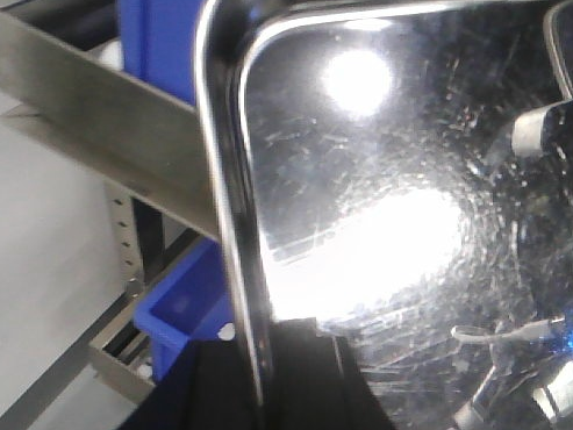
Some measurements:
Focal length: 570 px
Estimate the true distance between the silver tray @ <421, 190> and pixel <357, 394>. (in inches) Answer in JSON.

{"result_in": 2.8}

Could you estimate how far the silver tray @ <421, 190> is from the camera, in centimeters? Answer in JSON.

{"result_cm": 15.0}

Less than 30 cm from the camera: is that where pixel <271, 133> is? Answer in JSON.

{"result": true}

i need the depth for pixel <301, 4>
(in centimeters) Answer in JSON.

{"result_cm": 14.5}

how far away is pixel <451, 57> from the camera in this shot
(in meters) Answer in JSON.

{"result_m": 0.151}

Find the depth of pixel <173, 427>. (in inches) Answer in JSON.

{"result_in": 3.2}

